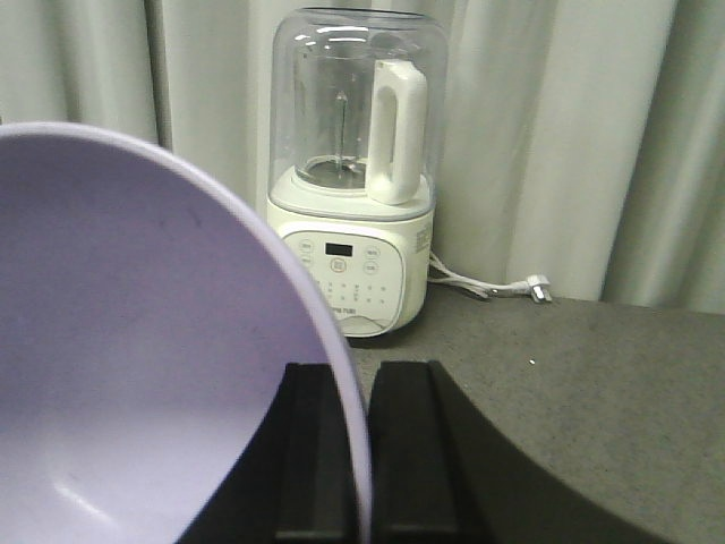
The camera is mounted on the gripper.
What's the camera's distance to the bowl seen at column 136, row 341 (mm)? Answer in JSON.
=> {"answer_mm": 163}
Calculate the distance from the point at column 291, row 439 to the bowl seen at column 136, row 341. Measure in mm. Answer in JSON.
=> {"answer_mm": 91}
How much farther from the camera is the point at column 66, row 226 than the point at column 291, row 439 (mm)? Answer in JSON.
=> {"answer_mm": 53}
